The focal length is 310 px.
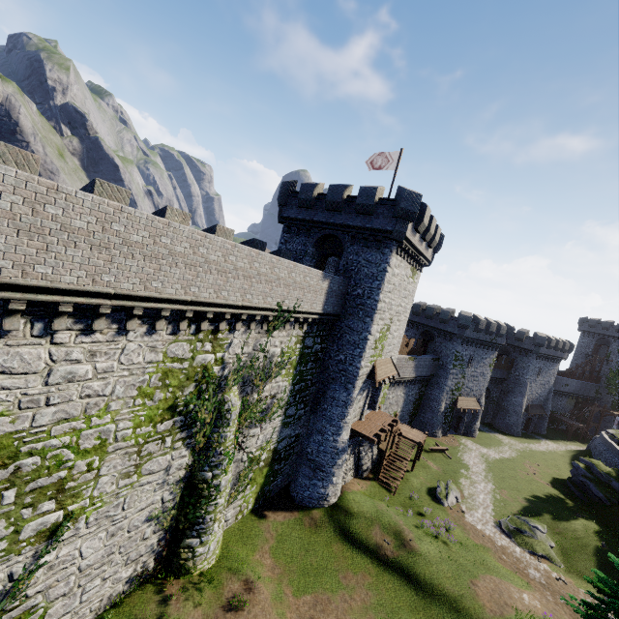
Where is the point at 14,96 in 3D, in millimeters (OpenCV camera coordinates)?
(-66907, -48450, 70312)

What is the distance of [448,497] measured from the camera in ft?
91.0

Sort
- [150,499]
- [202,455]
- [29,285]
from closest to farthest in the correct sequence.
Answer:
[29,285]
[150,499]
[202,455]

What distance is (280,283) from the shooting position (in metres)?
15.9

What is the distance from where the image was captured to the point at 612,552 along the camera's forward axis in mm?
24891

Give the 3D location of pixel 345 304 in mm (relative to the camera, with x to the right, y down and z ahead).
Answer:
(2666, -391, 22750)

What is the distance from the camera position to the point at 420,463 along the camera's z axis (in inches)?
1312

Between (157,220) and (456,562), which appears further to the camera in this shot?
(456,562)

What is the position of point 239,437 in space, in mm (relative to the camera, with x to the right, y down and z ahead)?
(-3901, 7130, 17219)

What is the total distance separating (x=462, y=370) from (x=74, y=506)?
1718 inches

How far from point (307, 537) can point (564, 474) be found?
40.3 metres

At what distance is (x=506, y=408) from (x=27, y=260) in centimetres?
6291

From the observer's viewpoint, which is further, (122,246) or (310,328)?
(310,328)

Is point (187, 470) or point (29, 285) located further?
point (187, 470)

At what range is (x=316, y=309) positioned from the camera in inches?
776

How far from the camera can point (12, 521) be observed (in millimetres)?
9039

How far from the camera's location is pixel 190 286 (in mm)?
11430

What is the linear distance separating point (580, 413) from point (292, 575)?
216 ft

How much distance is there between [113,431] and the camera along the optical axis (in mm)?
10945

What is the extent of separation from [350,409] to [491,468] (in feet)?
87.4

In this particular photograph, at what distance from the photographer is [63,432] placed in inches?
377

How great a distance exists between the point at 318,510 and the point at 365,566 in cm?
423

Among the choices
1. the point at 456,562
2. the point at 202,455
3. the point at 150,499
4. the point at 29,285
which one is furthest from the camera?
the point at 456,562
